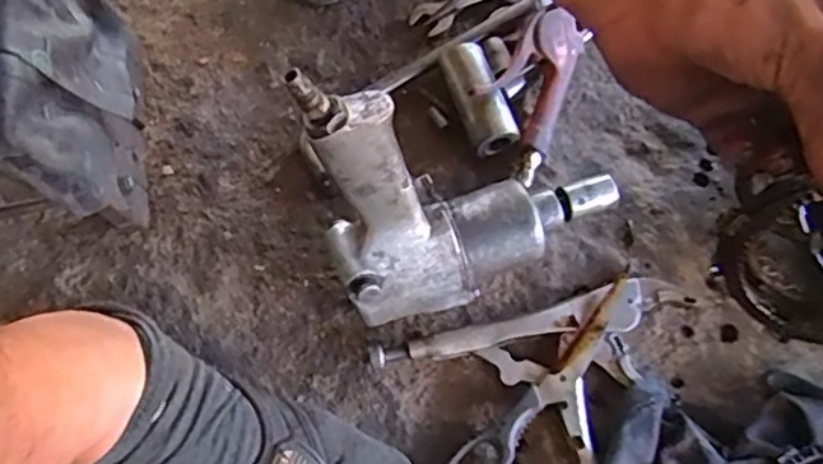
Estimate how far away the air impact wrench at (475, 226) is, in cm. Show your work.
Edges: (284, 78), (615, 201)
Physical size across the line of sight ≈ 22.4 cm
Size in the image = sqrt((615 - 284)^2 + (201 - 78)^2) = 353 px
Focal length ≈ 750 px
Distance = focal length * physical size / size in the image = 750 * 22.4 / 353 = 47.6 cm
